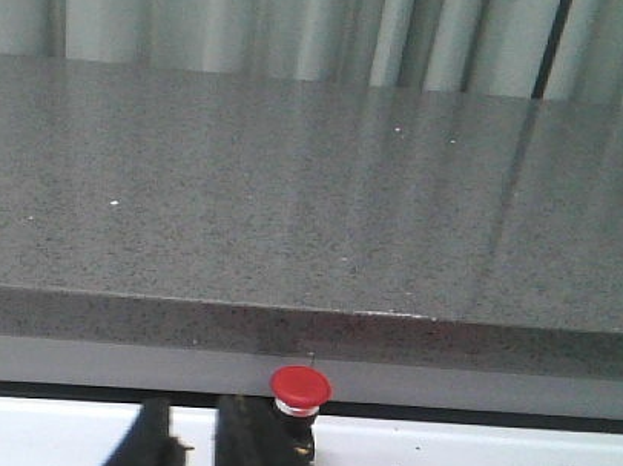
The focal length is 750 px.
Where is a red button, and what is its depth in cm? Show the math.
Position in the image: (301, 387)
Opposite edges: (272, 387), (330, 387)
Size in pixels = 330 - 272 = 58 px
True size ≈ 3.8 cm
Distance from the camera = focal length * true size / size in pixels = 750 * 3.8 / 58 = 49.1 cm
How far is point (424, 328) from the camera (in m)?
0.537
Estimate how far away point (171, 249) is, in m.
0.595
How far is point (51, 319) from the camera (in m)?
0.539
